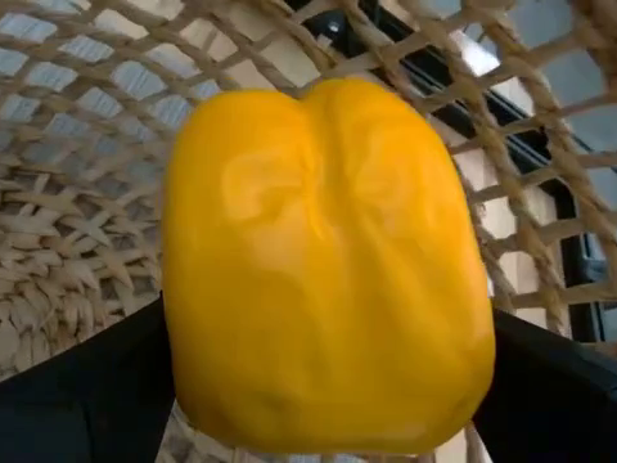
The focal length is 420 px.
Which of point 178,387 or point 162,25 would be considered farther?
point 162,25

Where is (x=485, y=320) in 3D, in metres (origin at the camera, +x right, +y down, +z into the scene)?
(0.032, 0.016, 0.077)

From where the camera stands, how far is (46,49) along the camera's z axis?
17.8 centimetres

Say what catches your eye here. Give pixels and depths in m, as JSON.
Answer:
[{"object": "yellow pepper", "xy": [328, 245], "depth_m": 0.075}]

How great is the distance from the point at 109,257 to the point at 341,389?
0.530 ft

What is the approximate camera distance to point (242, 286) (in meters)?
0.072

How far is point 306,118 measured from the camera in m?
0.085

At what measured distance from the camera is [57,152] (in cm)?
20.1

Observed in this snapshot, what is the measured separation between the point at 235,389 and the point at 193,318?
1.5 cm

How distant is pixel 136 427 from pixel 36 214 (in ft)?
0.517

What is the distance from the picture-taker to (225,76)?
200 millimetres

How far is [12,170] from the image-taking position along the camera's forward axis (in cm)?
18.9

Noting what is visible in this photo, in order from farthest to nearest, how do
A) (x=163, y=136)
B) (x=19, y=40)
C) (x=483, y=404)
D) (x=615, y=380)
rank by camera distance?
(x=163, y=136), (x=19, y=40), (x=483, y=404), (x=615, y=380)

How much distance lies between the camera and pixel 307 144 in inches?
3.19

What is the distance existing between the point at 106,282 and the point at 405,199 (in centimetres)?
16.8

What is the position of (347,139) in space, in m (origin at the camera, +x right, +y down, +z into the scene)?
(0.007, -0.018, 0.080)

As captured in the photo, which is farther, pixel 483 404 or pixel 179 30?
pixel 179 30

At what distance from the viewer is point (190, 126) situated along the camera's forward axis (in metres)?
0.083
